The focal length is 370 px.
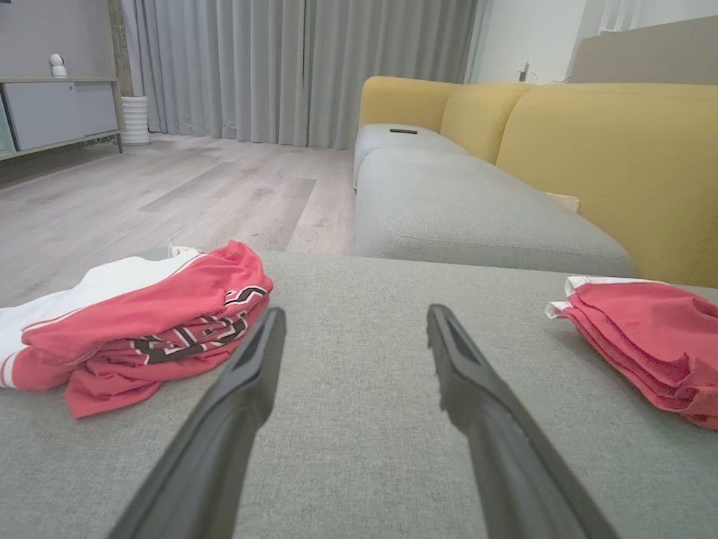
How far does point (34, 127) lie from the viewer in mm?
1901

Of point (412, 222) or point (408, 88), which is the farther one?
point (408, 88)

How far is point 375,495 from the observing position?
208 millimetres

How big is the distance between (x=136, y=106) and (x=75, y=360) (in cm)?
344.1

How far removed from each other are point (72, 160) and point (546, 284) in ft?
9.888

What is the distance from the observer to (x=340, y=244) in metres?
1.538

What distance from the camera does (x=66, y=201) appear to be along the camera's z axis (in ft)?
5.582

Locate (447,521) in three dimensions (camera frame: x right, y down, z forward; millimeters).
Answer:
(51, 143, 199)

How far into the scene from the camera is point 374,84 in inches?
110.85

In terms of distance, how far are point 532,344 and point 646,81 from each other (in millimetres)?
1440

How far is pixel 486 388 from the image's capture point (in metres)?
0.071

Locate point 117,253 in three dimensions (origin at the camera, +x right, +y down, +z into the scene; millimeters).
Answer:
(-853, -58, 1268)

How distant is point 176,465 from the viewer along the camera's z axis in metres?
0.059

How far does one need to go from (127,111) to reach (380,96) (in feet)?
6.618

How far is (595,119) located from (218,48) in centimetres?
355.0

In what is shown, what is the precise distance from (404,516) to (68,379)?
0.834 ft

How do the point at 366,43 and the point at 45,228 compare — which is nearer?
the point at 45,228

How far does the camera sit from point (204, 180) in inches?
89.08

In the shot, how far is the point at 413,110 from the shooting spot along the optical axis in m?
2.824

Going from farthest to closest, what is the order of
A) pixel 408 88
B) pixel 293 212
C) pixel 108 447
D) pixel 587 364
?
pixel 408 88 > pixel 293 212 > pixel 587 364 > pixel 108 447

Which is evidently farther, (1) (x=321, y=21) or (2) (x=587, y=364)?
(1) (x=321, y=21)

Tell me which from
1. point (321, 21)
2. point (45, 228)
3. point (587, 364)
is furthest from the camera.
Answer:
point (321, 21)

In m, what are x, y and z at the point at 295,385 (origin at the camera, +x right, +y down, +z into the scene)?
(-0.048, 0.088, 0.274)
